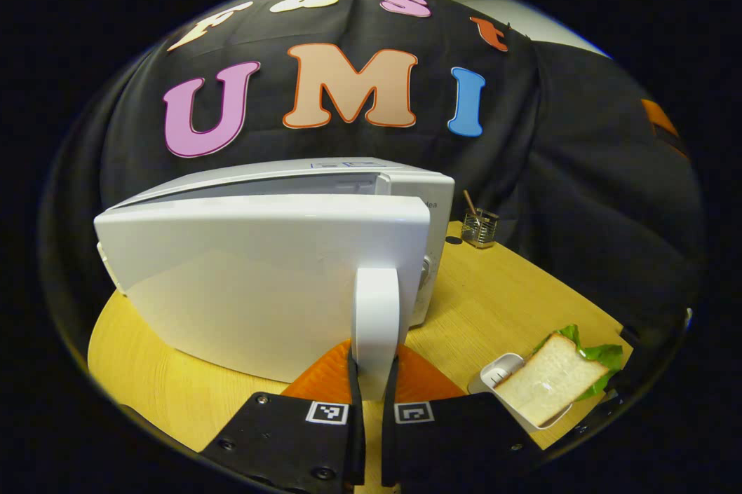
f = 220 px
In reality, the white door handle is 2.3 cm wide.
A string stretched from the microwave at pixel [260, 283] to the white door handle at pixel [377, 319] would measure 7.9 cm.
